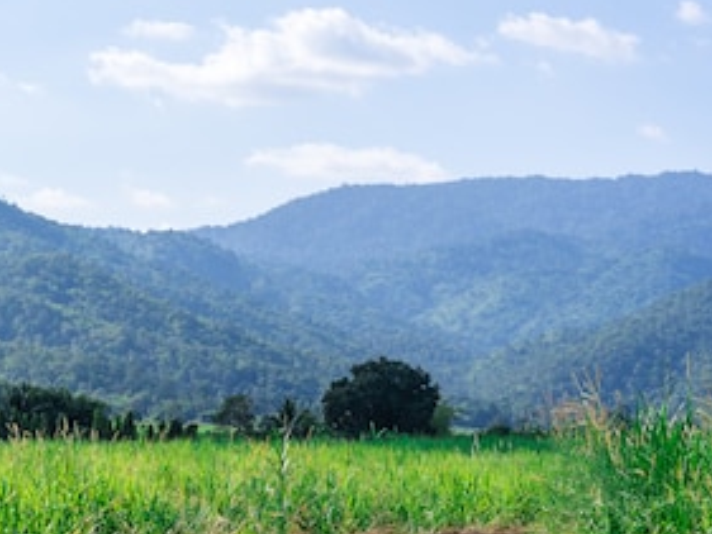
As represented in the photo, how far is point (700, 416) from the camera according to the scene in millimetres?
15695

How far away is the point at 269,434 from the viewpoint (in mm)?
28301

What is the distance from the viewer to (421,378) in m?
55.5

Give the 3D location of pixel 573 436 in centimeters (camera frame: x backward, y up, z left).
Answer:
(-1787, -200, -254)

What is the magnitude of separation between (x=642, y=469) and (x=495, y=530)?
787 centimetres

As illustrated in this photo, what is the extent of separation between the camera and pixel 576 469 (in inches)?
640

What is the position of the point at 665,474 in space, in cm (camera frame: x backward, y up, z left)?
(-1378, -187, -277)

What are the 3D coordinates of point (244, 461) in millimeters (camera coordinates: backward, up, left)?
(-21343, -2792, 1591)

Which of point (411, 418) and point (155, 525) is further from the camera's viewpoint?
point (411, 418)

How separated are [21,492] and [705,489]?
6.13m

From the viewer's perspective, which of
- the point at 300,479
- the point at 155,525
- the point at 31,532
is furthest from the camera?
the point at 300,479

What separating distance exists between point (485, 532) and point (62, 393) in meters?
38.7

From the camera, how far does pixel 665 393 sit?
1570 centimetres

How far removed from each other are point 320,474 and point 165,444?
12.0ft

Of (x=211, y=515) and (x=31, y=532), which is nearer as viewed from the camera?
(x=31, y=532)

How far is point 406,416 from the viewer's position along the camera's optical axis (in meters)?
53.7

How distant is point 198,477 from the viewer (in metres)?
19.2

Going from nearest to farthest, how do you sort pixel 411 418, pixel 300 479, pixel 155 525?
pixel 155 525 → pixel 300 479 → pixel 411 418

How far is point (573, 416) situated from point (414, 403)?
35.6 m

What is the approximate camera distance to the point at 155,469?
18362mm

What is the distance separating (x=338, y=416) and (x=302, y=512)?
1336 inches

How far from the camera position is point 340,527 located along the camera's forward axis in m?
19.9

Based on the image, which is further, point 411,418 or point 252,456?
point 411,418
